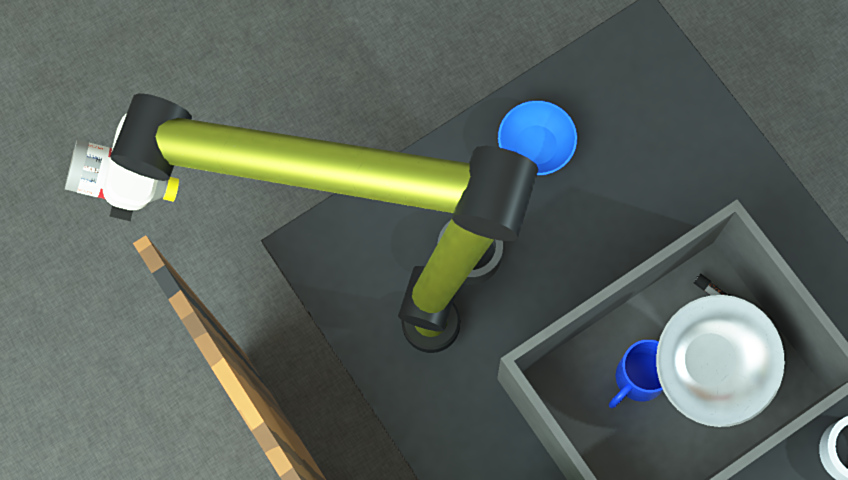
which nearer the spot at pixel (312, 111) or the battery located at (709, 286) = The battery located at (709, 286)
the battery located at (709, 286)–the mug located at (638, 373) distance = 0.17 m
nearer of the bowl located at (720, 360) and the spot at pixel (104, 347) = The bowl located at (720, 360)
camera depth of the mug located at (638, 373) = 1.98 m
further back: the spot at pixel (32, 194) or the spot at pixel (471, 280) = The spot at pixel (32, 194)
